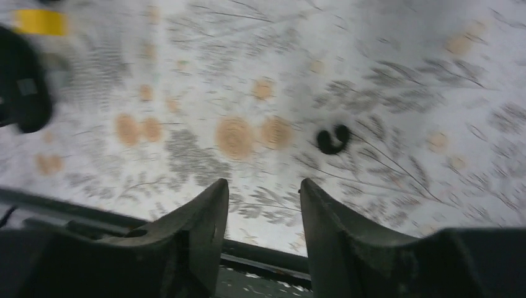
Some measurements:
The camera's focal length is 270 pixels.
The along-axis distance from the fingertips to the yellow block works out to 21.7 centimetres.
The horizontal offset in the image from the tool tip to the yellow block is 24.6 centimetres left.
